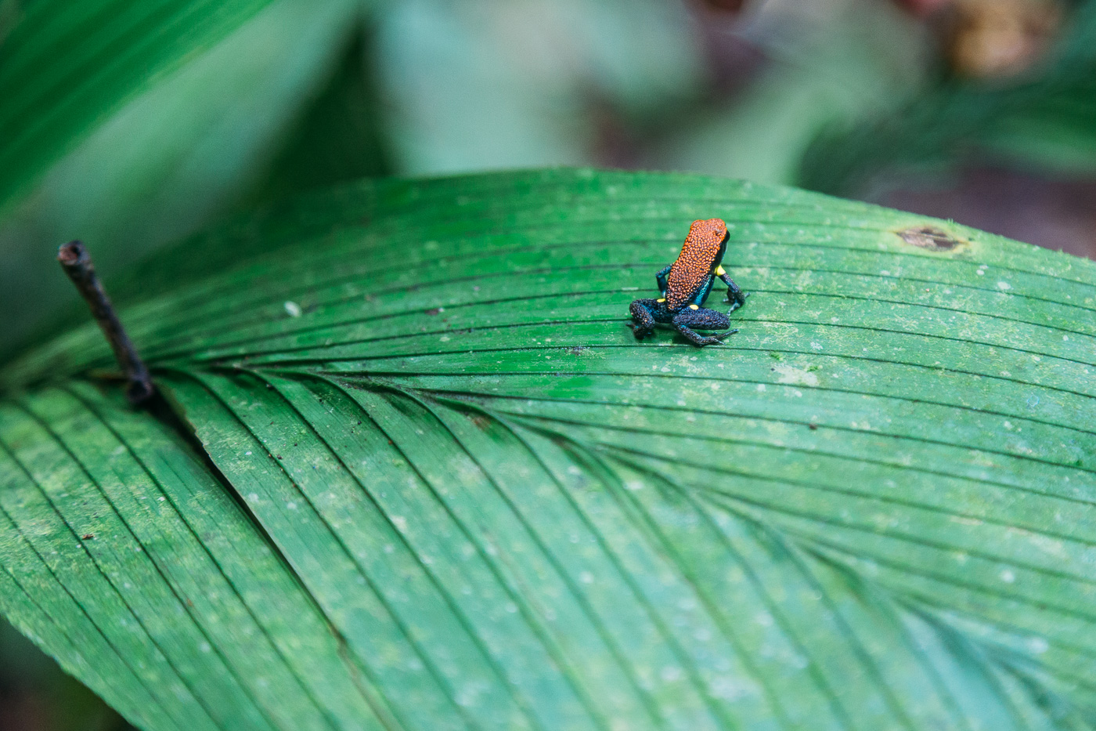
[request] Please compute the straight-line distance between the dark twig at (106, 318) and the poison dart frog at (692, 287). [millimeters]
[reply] 101 millimeters
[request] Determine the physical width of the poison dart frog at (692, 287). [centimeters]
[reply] 1.4 centimeters
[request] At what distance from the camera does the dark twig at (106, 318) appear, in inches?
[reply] 6.5 inches
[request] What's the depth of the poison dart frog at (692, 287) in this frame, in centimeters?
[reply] 15.8 centimeters
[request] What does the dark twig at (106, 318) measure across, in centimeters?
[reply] 0.3 centimeters
